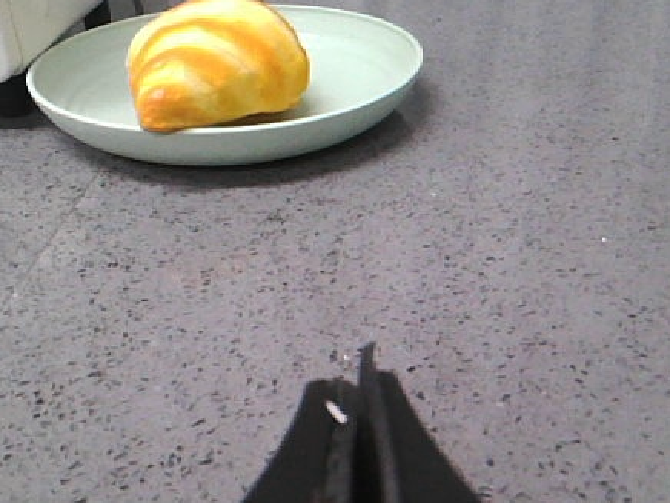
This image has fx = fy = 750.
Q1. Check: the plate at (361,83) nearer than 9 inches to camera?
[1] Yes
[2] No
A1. [2] No

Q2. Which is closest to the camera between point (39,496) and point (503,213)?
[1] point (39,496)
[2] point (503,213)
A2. [1] point (39,496)

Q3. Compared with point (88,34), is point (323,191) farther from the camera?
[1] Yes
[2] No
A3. [2] No

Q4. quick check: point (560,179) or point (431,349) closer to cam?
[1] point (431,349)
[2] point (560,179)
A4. [1] point (431,349)

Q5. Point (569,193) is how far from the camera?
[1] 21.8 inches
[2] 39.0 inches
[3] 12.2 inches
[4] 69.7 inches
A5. [3] 12.2 inches

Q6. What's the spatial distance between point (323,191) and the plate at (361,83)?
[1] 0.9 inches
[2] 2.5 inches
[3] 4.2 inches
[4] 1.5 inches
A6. [3] 4.2 inches

